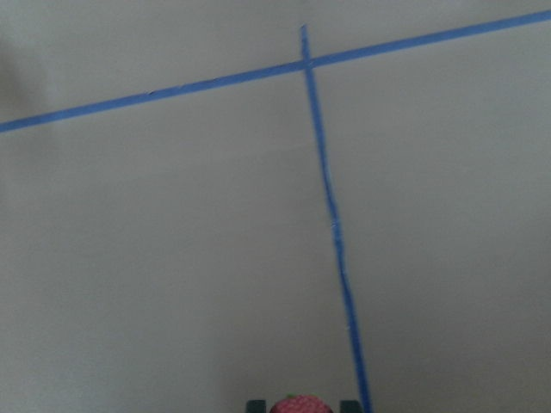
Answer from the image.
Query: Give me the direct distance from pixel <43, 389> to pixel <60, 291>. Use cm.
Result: 10.2
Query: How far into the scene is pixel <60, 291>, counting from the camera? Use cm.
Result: 40.1
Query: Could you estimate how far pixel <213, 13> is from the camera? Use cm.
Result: 39.6
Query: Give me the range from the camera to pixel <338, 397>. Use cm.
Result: 39.0
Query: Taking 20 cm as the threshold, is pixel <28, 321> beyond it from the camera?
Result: Yes.
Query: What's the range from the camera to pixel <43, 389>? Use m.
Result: 0.403
